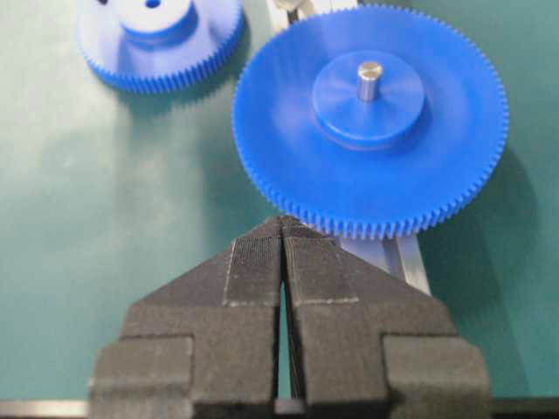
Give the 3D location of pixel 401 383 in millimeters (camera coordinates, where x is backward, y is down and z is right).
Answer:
(-77, 23, 17)

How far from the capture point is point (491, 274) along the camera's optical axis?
0.31 m

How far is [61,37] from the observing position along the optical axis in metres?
0.42

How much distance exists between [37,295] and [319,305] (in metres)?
0.28

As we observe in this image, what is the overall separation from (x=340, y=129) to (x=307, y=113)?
2.5cm

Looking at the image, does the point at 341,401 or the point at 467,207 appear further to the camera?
the point at 467,207

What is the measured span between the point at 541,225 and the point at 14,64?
37.0cm

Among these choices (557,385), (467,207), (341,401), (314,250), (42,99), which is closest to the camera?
(341,401)

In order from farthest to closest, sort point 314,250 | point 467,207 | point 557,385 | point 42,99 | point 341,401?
point 42,99 → point 467,207 → point 557,385 → point 314,250 → point 341,401

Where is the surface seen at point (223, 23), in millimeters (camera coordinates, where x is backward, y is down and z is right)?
(-391, -134, -36)

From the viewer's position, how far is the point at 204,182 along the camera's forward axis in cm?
35.3

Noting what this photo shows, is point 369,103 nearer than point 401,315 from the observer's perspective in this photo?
No

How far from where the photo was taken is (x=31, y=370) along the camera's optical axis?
0.31m

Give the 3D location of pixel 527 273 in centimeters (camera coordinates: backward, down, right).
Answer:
(-31.2, 3.1, 13.8)

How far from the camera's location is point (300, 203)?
288mm

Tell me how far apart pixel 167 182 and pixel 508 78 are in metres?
0.23

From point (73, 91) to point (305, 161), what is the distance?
193mm

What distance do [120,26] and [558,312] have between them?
33.1 centimetres

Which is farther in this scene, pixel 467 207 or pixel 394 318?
pixel 467 207

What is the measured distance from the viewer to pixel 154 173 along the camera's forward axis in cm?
35.9

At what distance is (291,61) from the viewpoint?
32.3cm

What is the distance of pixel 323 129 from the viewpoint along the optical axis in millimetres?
302

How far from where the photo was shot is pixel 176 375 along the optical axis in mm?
78
